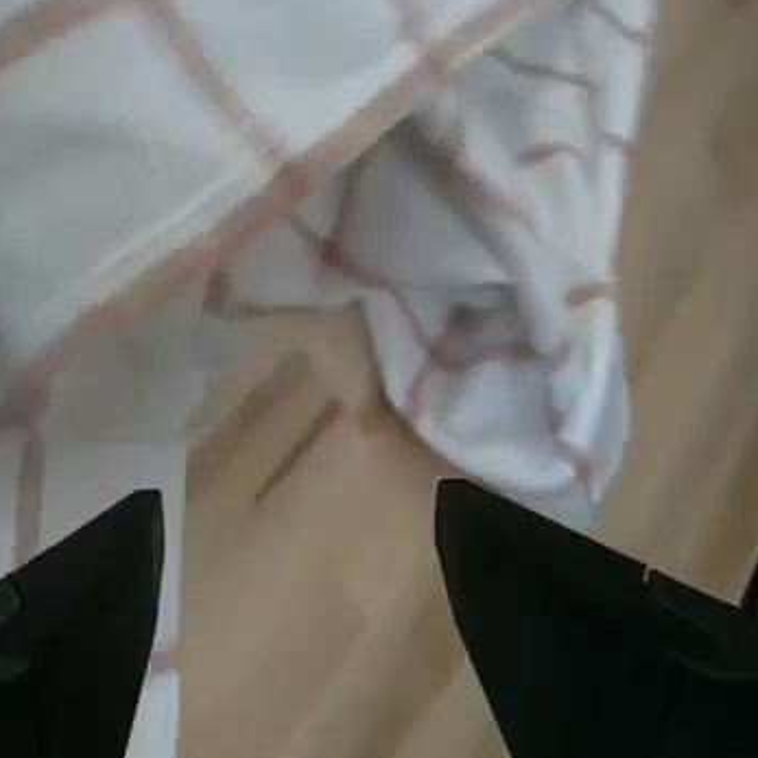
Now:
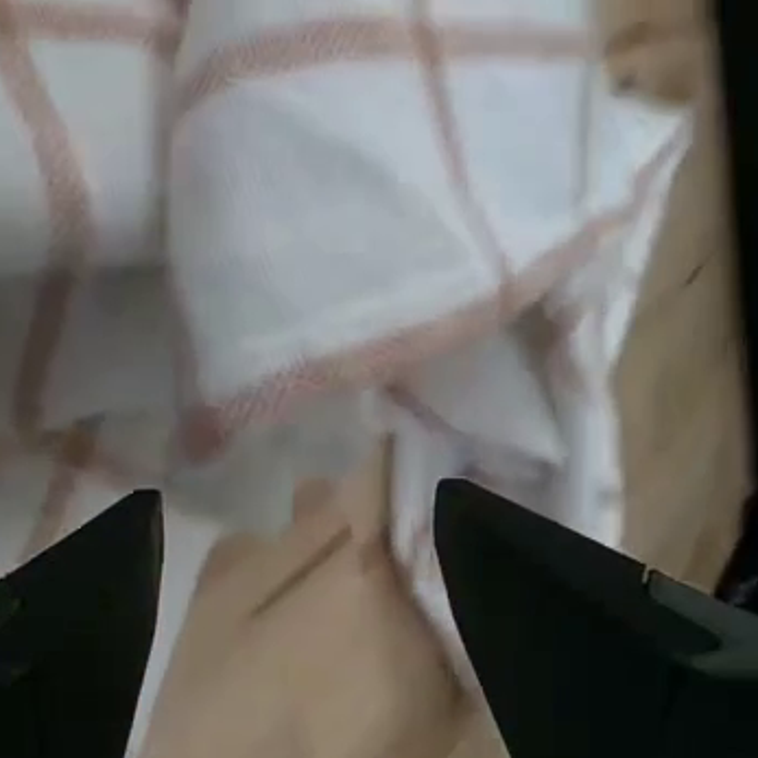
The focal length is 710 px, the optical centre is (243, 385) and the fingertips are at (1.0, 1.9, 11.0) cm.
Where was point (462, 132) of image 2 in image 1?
[208, 52]
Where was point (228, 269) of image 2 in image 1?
out of view
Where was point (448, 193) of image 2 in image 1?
[204, 114]
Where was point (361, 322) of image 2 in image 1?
[124, 261]
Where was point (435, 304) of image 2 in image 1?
[201, 218]
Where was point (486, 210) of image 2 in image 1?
[252, 110]
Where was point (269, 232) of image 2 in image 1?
[21, 221]
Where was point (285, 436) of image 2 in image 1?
[144, 363]
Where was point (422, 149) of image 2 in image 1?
[162, 86]
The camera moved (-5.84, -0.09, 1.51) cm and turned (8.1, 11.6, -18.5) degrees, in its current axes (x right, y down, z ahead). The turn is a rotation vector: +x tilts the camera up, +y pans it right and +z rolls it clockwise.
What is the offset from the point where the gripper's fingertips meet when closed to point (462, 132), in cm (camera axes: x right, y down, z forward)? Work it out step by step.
Same point in image 1: (208, 52)
Lens distortion: small
Without the rotation = (208, 52) rotated by (-8.1, -11.6, 18.5) degrees = (158, 145)
Parallax in x = 158 − 462 = -304 px
Pixels from centre = 158 − 243 = -85 px
Depth = (focal length × move right − pixels from centre × move ahead) ÷ parallax = (710 × (-5.84) − (-85) × 1.51) ÷ (-304) = (-4146.4 − (-128.35)) ÷ (-304) = -4018.05 ÷ (-304) = 13.2 cm
Right of the camera = (x − centre x) × depth ÷ focal length = (462 − 243) × 13.2 ÷ 710 = 4.1 cm
Down from the camera = (y − centre y) × depth ÷ focal length = (132 − 385) × 13.2 ÷ 710 = -4.7 cm
From the fingertips = (right, down, depth) − fingertips = (4.1, -4.7, 13.2) − (1.0, 1.9, 11.0) = (3.1, -6.6, 2.2) cm
Between the fingers? no
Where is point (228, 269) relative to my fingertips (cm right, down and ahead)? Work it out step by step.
Same point in image 1: out of view, so can't triangulate
Estimated depth ≈ 9.9 cm
Right of the camera = (x − centre x) × depth ÷ focal length = (228 − 243) × 9.9 ÷ 710 = -0.2 cm
Down from the camera = (y − centre y) × depth ÷ focal length = (269 − 385) × 9.9 ÷ 710 = -1.6 cm
From the fingertips = (right, down, depth) − fingertips = (-0.2, -1.6, 9.9) − (1.0, 1.9, 11.0) = (-1.2, -3.5, -1.1) cm
Between the fingers? no
